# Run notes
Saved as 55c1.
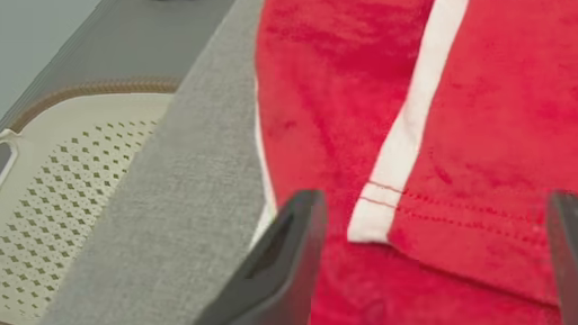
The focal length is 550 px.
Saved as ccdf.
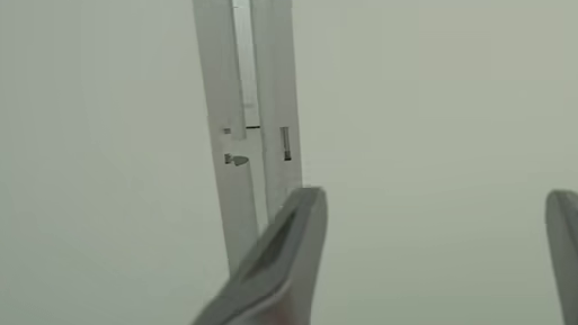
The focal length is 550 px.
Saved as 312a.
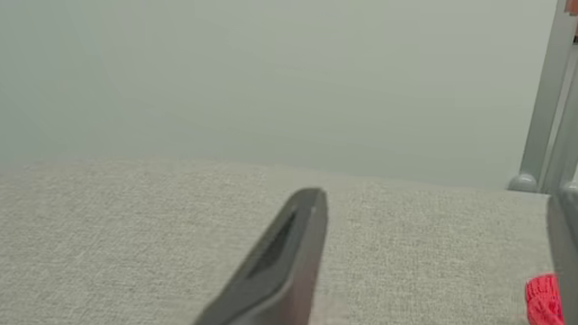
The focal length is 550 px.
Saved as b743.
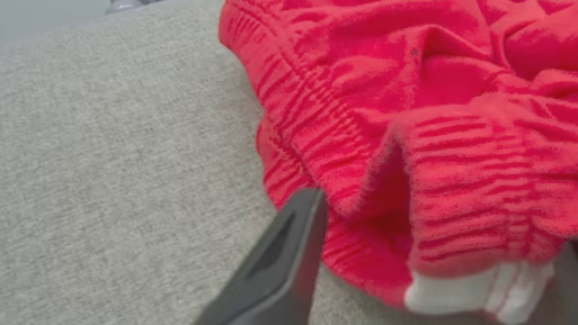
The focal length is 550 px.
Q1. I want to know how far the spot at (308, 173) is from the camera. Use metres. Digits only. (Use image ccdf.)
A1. 0.577

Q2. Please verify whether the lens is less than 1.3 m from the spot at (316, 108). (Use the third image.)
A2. yes

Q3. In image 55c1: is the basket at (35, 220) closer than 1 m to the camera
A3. yes

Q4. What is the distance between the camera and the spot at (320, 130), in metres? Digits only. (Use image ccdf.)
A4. 0.566

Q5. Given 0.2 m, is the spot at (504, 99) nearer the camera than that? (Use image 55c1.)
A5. yes

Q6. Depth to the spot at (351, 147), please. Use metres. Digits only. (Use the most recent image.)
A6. 0.143

